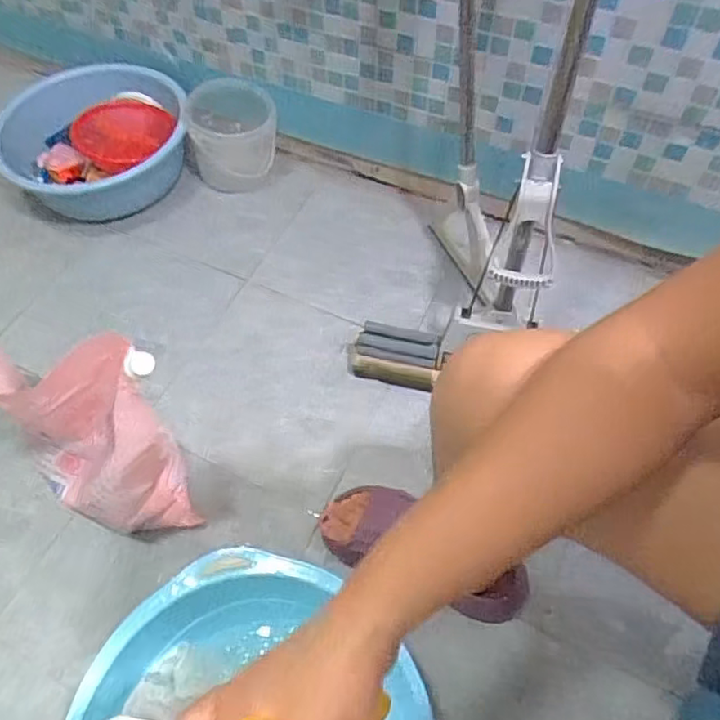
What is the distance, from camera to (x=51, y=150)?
1.217 metres

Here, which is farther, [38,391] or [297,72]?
[297,72]

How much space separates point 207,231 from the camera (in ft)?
3.673

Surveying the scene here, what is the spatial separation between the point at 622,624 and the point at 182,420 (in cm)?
63.3

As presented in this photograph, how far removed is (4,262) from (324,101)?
642 mm

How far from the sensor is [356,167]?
1166 mm

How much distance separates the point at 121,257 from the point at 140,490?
21.56 inches

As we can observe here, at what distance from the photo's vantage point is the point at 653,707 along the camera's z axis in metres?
0.710

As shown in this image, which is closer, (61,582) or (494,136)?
(61,582)

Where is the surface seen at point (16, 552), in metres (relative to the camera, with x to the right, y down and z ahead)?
(-0.449, 0.251, 0.804)

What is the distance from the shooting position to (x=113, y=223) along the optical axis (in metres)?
1.133

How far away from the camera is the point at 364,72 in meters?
1.003

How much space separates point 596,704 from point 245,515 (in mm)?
473

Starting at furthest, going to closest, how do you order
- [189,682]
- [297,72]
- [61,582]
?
[297,72], [61,582], [189,682]

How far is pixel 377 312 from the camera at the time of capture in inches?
39.27

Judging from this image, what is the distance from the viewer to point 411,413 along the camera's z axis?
91.0 centimetres

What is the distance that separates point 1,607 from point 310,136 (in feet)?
2.961

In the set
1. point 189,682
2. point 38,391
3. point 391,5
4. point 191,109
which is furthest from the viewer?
point 191,109

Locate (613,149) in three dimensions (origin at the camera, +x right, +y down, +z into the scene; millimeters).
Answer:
(372, -310, 886)

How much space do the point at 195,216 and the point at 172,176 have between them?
0.083 meters

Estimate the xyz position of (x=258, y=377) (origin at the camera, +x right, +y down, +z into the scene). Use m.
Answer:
(-0.157, 0.025, 0.943)

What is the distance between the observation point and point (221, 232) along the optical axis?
3.675 feet

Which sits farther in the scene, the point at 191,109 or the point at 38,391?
the point at 191,109
